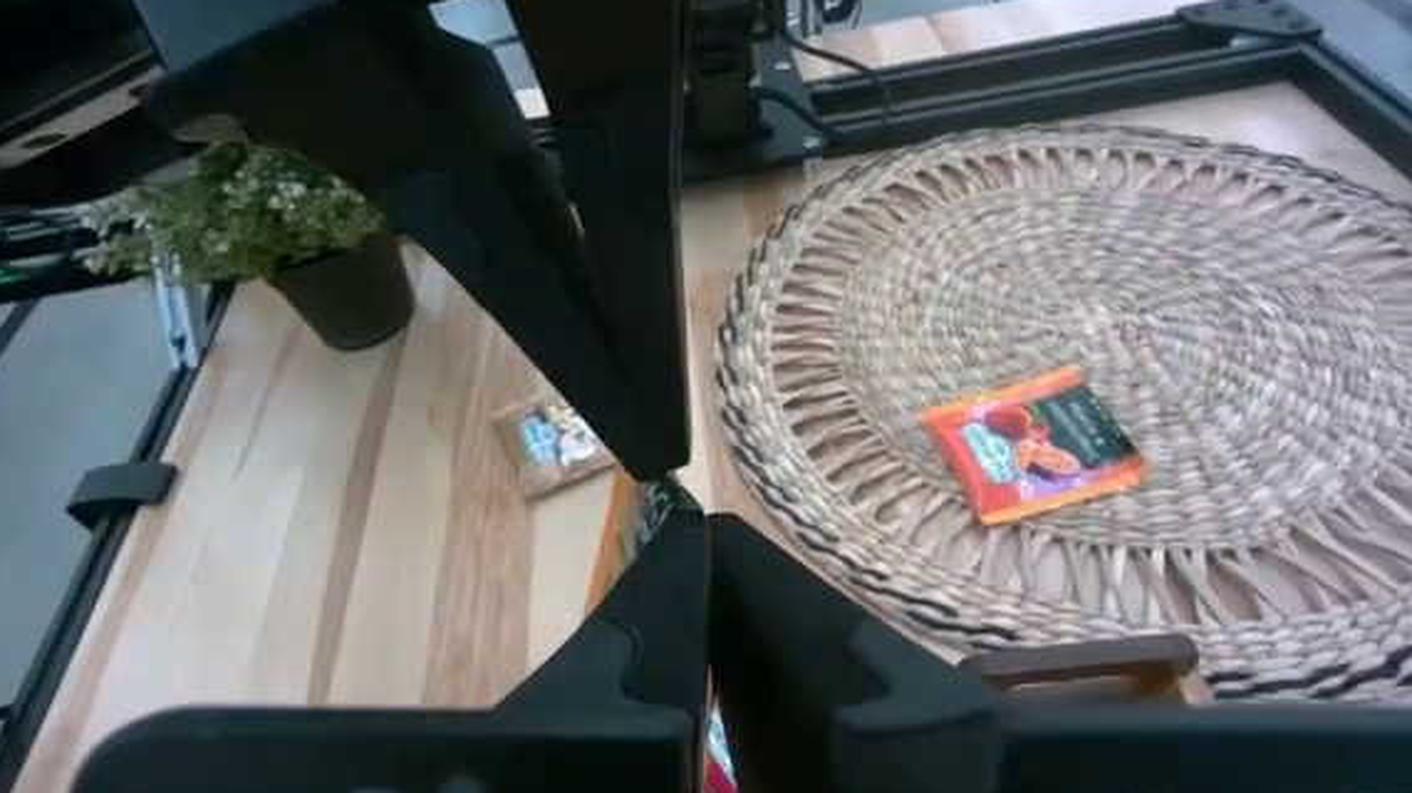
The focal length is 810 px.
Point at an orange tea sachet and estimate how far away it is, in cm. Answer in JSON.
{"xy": [1034, 444], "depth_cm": 35.7}
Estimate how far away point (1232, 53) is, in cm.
51.2
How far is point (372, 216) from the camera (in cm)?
39.5
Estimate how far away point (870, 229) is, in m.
0.481
